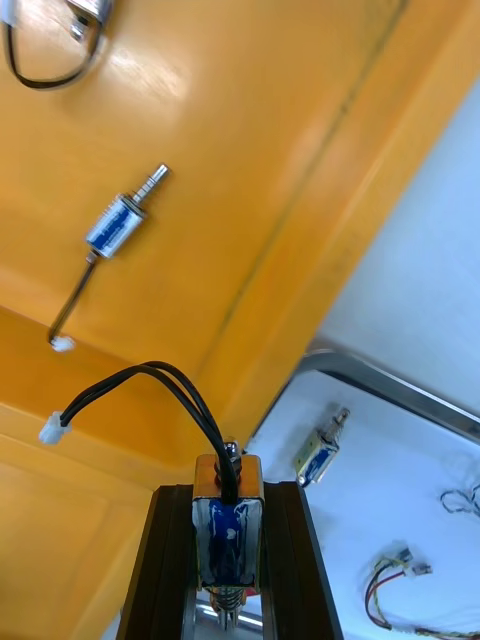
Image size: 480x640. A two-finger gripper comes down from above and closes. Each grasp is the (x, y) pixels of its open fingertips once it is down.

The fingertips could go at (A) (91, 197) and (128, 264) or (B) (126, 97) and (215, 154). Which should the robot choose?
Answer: A

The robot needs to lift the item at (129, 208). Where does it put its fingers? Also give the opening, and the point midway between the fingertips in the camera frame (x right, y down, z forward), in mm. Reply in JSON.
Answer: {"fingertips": [[104, 180], [162, 234]], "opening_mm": 38, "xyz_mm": [-49, -52, 198]}

